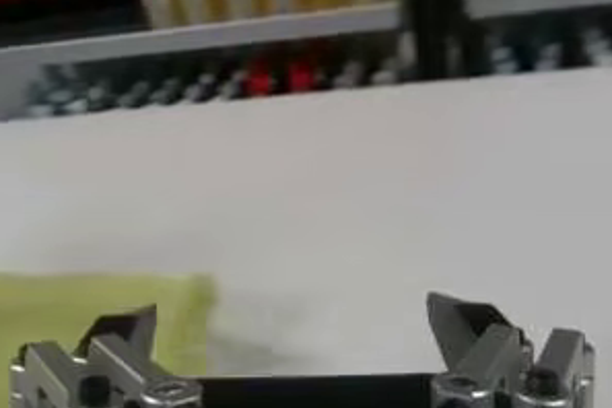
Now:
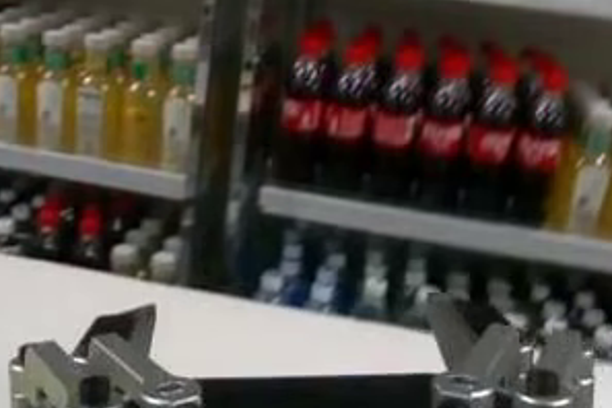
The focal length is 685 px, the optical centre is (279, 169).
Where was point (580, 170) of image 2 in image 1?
out of view
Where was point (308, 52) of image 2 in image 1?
out of view
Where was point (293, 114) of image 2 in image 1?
out of view
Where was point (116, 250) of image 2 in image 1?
hidden
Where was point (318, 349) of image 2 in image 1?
out of view
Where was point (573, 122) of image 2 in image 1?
out of view
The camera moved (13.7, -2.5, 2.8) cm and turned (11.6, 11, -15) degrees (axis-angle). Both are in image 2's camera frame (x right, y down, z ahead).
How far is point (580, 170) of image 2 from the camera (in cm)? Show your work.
In image 1: out of view, so can't triangulate
Estimated depth ≈ 97.8 cm
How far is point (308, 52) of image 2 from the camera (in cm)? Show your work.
In image 1: out of view, so can't triangulate
Estimated depth ≈ 100.9 cm
